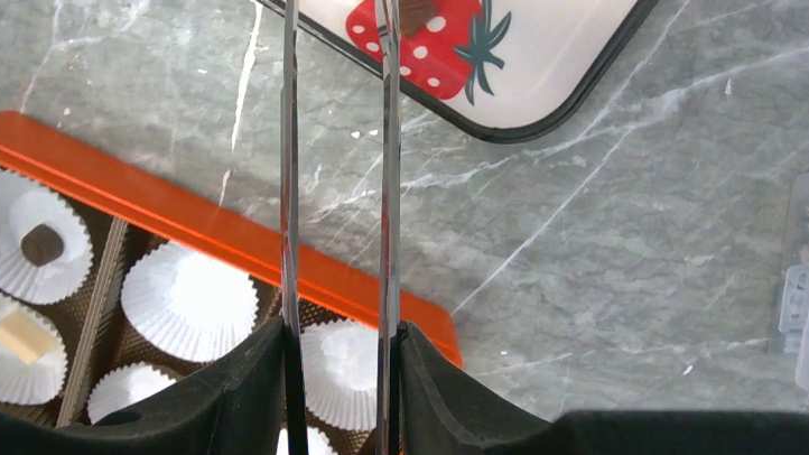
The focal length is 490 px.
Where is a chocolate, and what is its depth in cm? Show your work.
Position in the image: (42, 243)
Edges: (28, 260), (56, 232)
Size in the image = sqrt((56 - 28)^2 + (260 - 232)^2) = 40 px
Real size ≈ 2.4 cm
Distance = focal length * real size / size in the image = 490 * 2.4 / 40 = 29.4 cm
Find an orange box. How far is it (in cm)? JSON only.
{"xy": [2, 137], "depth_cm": 25.8}
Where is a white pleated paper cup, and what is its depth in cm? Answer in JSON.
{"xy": [6, 204], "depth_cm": 30.3}
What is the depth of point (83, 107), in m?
0.29
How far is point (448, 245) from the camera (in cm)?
31.1
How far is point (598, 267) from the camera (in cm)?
31.1
